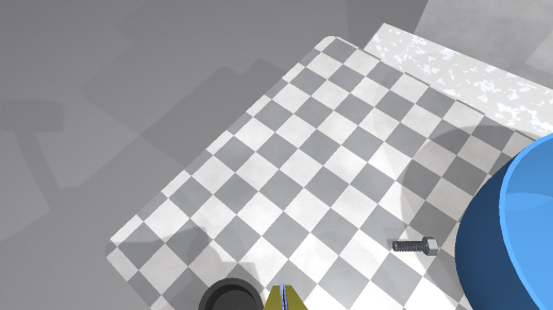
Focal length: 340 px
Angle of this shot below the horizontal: 61°
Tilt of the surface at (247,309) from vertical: 90°
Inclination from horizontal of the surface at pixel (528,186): 73°
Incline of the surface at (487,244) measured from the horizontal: 89°
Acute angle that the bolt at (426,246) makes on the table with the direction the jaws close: 1°
